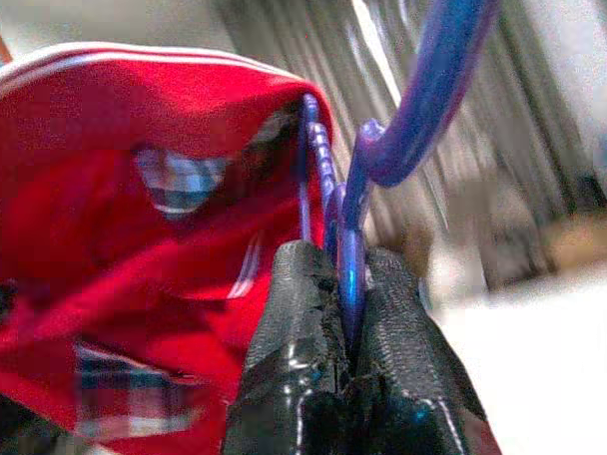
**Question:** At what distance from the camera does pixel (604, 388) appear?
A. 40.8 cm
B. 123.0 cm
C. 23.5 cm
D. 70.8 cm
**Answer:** A. 40.8 cm

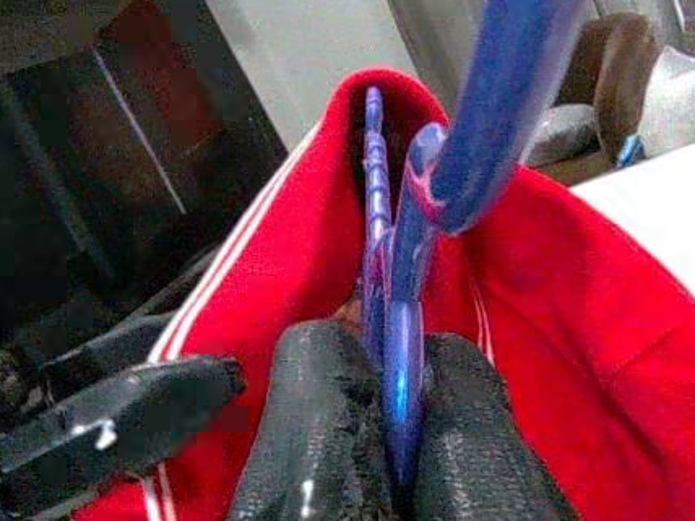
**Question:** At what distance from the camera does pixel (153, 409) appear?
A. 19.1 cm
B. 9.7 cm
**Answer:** A. 19.1 cm

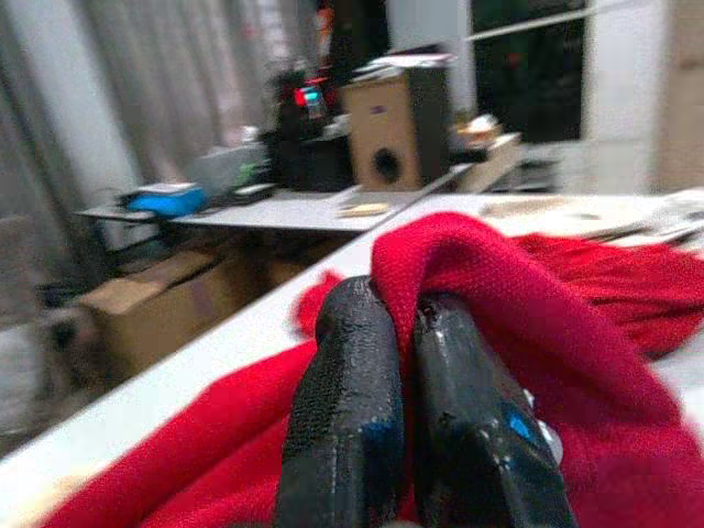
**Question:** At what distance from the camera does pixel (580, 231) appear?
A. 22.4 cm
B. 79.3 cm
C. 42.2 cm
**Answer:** B. 79.3 cm

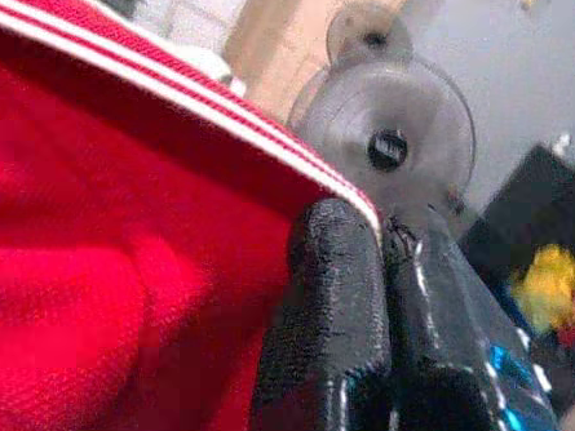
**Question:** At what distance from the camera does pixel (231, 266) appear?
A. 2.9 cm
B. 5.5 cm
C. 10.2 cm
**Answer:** C. 10.2 cm

